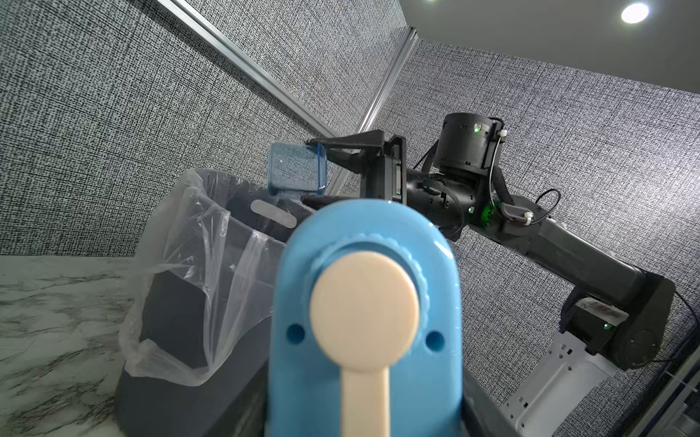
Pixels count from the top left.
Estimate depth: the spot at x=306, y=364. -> ~0.070m
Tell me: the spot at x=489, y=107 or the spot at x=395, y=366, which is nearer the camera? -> the spot at x=395, y=366
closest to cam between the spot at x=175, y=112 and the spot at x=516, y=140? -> the spot at x=175, y=112
